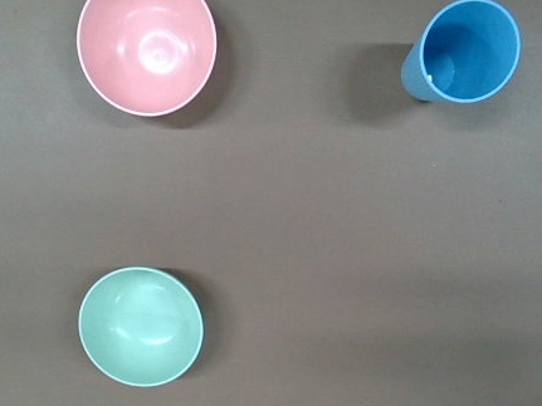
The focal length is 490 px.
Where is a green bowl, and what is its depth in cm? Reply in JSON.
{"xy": [140, 323], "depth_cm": 56.7}
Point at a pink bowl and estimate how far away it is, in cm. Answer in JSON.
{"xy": [145, 28], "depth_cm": 50.2}
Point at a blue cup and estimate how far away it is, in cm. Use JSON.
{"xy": [464, 59], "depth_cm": 48.0}
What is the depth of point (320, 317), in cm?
56.3
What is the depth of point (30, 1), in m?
0.51
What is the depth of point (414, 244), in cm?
54.1
